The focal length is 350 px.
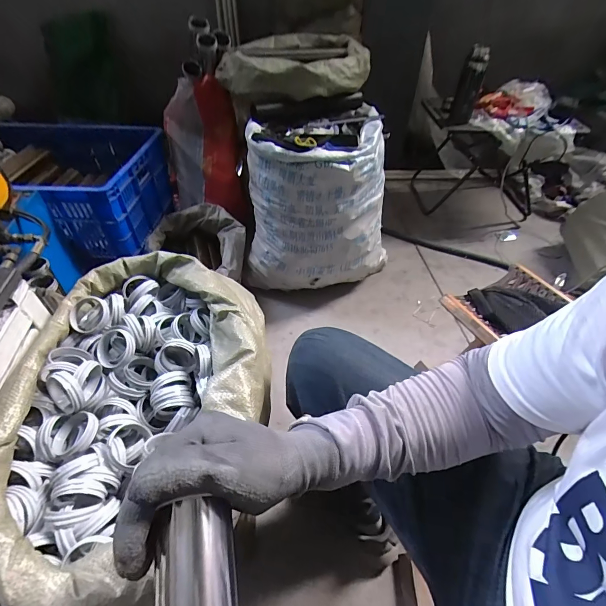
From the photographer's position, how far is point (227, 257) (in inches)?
42.63

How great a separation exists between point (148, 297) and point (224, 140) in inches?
32.67

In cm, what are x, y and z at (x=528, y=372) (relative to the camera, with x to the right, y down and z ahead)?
(18.8, 5.8, 29.4)

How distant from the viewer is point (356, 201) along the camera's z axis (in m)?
0.98

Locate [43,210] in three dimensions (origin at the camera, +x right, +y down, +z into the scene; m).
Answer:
(-0.690, -0.244, 0.937)

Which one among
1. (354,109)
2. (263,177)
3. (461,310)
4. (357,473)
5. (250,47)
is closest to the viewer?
(357,473)

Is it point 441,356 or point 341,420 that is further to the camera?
point 441,356

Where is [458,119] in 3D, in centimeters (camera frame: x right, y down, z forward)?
(54.4, -64.0, 122.8)

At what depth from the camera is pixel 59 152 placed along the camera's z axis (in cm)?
133.6

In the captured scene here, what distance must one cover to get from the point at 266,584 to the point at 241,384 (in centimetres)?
47.4

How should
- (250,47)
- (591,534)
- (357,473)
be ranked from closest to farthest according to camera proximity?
(591,534) < (357,473) < (250,47)

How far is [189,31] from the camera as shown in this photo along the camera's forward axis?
1121 mm

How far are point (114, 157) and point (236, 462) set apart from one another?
1.50 meters

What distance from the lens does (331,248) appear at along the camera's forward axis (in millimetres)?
1040

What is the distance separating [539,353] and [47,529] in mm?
537

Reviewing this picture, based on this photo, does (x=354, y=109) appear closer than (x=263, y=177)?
No

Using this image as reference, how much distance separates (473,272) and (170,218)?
1118mm

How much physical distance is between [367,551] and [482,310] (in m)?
0.56

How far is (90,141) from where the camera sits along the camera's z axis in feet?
4.37

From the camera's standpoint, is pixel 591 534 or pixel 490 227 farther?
pixel 490 227

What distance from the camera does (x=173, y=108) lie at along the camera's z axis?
124.3 cm

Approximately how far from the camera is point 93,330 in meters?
0.56

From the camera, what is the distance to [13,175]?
1.31 meters
